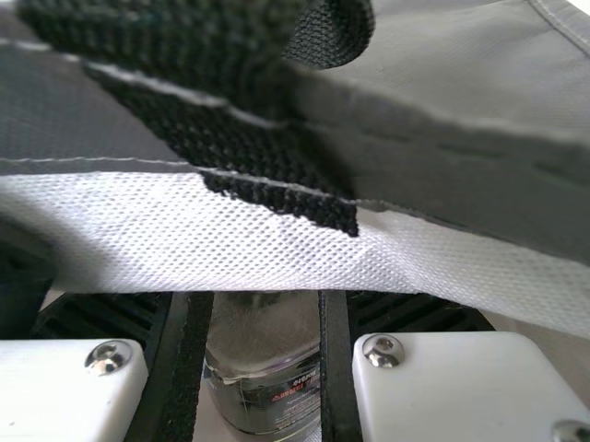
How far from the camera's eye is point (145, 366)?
66 millimetres

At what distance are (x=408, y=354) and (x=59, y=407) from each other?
0.188ft

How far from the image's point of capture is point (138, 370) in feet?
0.21

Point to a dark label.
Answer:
(277, 401)

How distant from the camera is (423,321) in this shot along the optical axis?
0.256ft

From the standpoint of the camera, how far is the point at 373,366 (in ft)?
0.20

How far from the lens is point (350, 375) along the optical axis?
0.07 m

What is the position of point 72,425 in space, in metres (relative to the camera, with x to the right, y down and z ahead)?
(-0.033, 0.031, 0.053)

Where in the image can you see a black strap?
(213,121)

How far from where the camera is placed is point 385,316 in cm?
8.0

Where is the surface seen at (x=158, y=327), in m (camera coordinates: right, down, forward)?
(-0.029, 0.023, 0.077)

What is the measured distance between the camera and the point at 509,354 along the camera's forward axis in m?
0.06

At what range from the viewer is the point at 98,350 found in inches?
2.52
